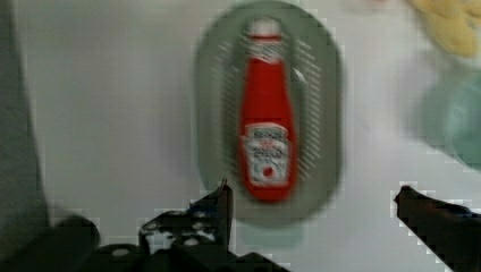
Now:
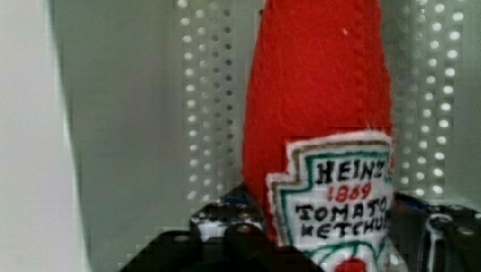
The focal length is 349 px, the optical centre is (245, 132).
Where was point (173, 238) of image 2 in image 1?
on the gripper
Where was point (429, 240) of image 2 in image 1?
on the gripper
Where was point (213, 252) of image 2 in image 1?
on the gripper
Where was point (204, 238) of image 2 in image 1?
on the gripper
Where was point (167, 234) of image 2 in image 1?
on the gripper
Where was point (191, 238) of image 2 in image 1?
on the gripper
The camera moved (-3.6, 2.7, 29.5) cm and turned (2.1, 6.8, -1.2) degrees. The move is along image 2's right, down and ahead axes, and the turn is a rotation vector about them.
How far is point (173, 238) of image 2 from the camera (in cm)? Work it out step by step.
Same point in image 1: it moves with the camera, so can't triangulate
Estimated depth ≈ 10.3 cm
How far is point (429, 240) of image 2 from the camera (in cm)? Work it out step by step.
Same point in image 1: it moves with the camera, so can't triangulate
Estimated depth ≈ 11.9 cm
